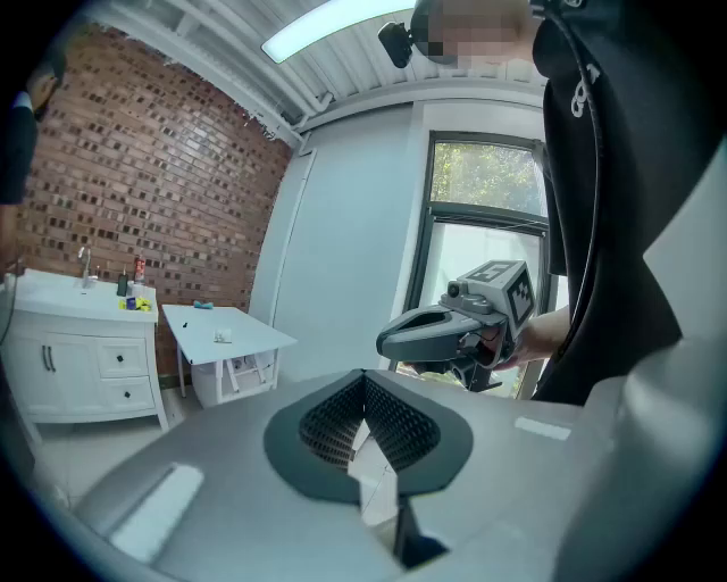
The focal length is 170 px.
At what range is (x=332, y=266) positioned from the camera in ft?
3.823

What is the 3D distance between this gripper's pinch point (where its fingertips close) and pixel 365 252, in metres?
1.002

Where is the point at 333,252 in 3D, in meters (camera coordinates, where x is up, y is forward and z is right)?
(0.243, 1.173, -0.215)

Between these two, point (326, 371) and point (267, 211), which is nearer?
point (326, 371)

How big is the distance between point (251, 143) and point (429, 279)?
1939 millimetres

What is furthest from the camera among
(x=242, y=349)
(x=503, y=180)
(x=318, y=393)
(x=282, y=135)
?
(x=282, y=135)

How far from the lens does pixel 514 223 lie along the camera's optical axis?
889mm

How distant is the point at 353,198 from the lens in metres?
1.152

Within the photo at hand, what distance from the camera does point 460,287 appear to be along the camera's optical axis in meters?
0.194

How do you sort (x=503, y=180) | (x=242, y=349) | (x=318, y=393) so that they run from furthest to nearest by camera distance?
(x=503, y=180) > (x=242, y=349) > (x=318, y=393)

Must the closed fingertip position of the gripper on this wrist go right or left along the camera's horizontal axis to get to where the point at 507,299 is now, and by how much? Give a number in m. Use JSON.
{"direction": "right", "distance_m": 0.134}

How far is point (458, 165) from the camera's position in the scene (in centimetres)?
109.3

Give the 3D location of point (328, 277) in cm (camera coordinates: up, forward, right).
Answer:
(6.8, 116.8, -24.4)

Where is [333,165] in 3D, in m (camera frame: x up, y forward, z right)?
(1.045, 1.273, -0.262)

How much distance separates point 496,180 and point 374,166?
935 millimetres

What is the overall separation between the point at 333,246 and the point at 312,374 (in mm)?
943

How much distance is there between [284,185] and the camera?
150.6cm

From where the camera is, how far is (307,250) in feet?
4.164

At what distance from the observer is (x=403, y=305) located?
1135mm

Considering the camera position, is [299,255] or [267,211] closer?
[299,255]

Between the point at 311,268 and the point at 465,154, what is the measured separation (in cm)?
155.6

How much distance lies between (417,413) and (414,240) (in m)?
1.138

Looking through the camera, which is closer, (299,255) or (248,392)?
(248,392)

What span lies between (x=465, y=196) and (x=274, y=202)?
1.727 m

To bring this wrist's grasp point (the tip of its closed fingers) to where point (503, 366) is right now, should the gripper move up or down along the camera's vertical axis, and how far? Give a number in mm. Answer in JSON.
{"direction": "down", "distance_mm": 49}

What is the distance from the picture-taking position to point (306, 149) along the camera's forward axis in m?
1.455

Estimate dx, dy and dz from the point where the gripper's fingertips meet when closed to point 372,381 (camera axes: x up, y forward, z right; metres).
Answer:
(-0.002, -0.016, -0.003)
